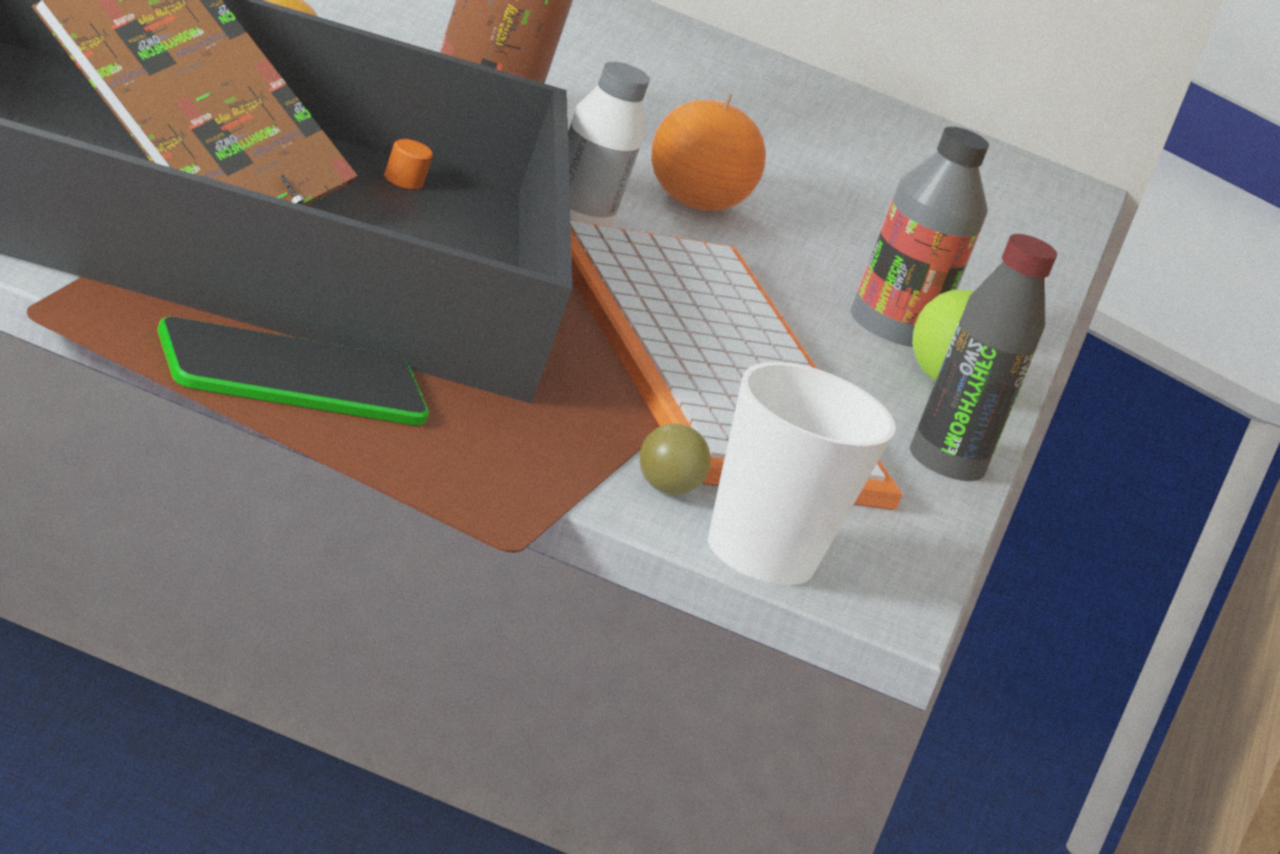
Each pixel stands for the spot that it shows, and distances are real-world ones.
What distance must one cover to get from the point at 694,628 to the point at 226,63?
87.0cm

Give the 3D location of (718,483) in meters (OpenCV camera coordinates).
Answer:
(0.044, 0.032, 2.339)

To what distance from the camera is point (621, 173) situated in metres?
2.583

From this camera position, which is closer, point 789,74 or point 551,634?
point 789,74

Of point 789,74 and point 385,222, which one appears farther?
point 789,74

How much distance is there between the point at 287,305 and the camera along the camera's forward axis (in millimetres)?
2324

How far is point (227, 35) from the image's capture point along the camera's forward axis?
247.8 cm

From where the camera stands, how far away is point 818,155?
9.366ft

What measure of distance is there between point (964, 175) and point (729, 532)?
413 mm

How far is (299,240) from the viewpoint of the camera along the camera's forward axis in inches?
90.82

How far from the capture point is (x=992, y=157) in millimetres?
2963

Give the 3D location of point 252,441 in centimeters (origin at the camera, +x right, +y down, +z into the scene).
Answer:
(-30.0, 1.1, 322.7)

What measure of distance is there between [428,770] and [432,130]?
83.9cm

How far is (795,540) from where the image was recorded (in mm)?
2242

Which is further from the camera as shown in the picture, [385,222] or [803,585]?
[385,222]

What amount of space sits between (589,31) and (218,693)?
2.278 ft

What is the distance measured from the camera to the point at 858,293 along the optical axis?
2621mm
